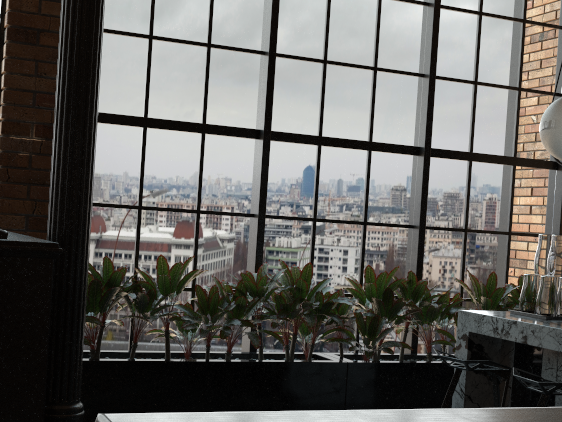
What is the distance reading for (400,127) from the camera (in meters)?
6.32

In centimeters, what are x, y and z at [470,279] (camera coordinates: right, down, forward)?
(132, 48, 625)

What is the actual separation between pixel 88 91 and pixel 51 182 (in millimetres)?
458

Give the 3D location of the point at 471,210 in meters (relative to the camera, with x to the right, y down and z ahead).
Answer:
(1.39, 0.00, 6.57)

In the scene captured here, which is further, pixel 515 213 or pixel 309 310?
pixel 515 213

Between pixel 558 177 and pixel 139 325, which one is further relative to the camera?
pixel 558 177

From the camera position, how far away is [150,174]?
5.58 metres

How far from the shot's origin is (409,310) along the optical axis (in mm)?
5838

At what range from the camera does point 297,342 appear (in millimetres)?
5717

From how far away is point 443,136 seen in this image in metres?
6.46

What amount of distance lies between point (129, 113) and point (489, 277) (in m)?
2.68

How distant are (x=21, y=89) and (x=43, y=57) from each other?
23 cm

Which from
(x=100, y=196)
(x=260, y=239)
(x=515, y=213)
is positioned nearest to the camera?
(x=100, y=196)

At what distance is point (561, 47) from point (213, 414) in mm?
6888

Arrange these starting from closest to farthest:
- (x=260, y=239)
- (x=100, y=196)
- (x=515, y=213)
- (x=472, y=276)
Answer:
(x=100, y=196)
(x=260, y=239)
(x=472, y=276)
(x=515, y=213)

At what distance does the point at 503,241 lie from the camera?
21.9 feet

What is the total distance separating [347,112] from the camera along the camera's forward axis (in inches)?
242

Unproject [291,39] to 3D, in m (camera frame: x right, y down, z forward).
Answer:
(0.07, -1.14, 5.97)

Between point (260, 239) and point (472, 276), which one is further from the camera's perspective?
point (472, 276)

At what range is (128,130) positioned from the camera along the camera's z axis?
5524 mm

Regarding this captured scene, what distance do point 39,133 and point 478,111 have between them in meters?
3.22

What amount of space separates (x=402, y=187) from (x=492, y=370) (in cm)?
244

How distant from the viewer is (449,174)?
649 centimetres
